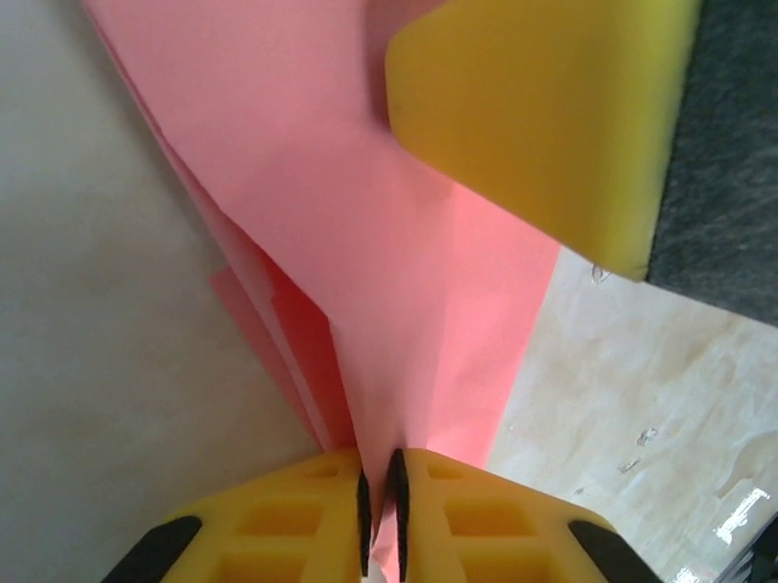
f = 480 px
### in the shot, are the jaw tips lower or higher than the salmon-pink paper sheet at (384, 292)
Lower.

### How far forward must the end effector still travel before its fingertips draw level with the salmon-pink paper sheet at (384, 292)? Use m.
Around 0.006m.

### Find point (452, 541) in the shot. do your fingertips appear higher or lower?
Higher.

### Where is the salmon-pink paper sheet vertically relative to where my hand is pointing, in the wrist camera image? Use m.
Up 0.036m.

